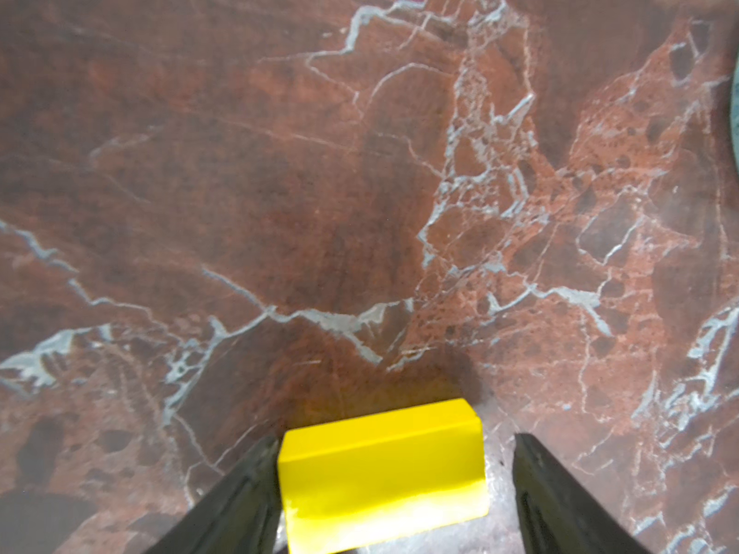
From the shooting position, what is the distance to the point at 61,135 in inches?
3.63

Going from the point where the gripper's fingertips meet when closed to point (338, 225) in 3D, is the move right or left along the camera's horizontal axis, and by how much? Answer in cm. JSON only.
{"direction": "left", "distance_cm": 1.8}

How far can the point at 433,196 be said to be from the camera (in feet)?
0.333

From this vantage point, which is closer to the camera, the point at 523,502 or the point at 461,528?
the point at 523,502

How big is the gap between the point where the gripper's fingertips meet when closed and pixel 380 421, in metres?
0.010

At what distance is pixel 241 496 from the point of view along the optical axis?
0.075m

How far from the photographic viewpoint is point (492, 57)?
10.0cm

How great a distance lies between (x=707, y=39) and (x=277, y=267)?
0.175 m

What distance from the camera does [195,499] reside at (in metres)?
0.102

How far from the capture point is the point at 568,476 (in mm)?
70

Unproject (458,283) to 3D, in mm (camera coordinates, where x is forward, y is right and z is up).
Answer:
(104, 31, -2)

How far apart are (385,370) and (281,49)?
98 mm

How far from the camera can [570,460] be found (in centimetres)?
11.3

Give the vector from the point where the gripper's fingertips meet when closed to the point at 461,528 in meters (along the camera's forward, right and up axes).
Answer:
(0.016, 0.025, -0.036)

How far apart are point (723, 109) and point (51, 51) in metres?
0.223

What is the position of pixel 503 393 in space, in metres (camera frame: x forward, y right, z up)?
(0.108, 0.049, -0.039)

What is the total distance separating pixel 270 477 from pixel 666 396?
0.149m

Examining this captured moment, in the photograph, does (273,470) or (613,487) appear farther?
(613,487)

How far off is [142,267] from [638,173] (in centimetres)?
16.9

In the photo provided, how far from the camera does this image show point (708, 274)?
113 mm

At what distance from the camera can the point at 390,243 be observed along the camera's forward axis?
101 millimetres

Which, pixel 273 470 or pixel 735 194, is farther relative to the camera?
pixel 735 194

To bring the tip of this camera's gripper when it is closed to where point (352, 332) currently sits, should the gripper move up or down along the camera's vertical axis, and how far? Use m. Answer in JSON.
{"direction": "up", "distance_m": 0.033}

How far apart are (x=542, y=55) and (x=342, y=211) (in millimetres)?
85

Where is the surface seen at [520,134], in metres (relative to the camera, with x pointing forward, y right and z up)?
(0.102, 0.052, 0.046)
